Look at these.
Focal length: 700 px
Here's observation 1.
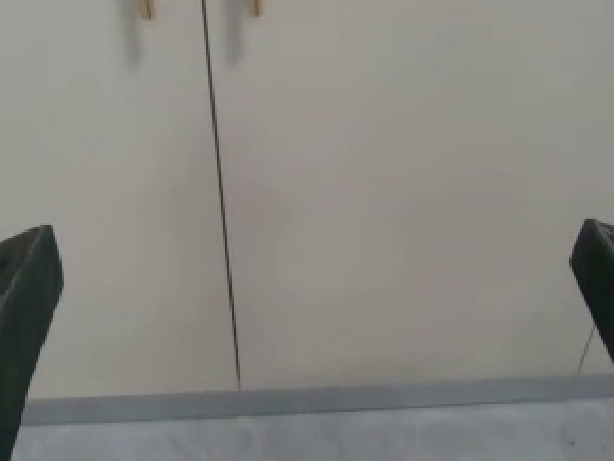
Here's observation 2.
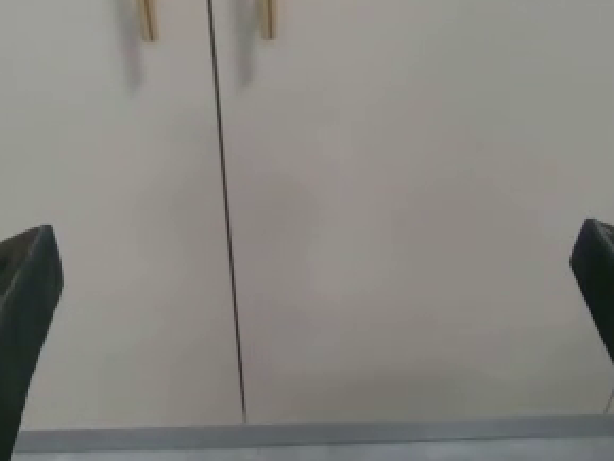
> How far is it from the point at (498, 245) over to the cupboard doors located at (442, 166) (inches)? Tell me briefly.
Somewhere around 4.2 inches.
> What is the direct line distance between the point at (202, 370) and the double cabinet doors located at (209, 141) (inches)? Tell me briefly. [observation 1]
~11.8 inches
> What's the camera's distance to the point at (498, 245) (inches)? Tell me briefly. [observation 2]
Roughly 25.1 inches from the viewpoint.
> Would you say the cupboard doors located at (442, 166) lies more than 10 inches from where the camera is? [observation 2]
Yes
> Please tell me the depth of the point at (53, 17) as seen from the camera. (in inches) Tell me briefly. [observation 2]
Somewhere near 19.0 inches.
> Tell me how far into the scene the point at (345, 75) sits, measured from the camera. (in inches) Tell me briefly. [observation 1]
It's roughly 23.5 inches from the lens.
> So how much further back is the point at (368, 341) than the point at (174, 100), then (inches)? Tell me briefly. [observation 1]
By about 7.9 inches.
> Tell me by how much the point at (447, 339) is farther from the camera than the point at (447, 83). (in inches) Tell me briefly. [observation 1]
The point at (447, 339) is 7.6 inches farther back.
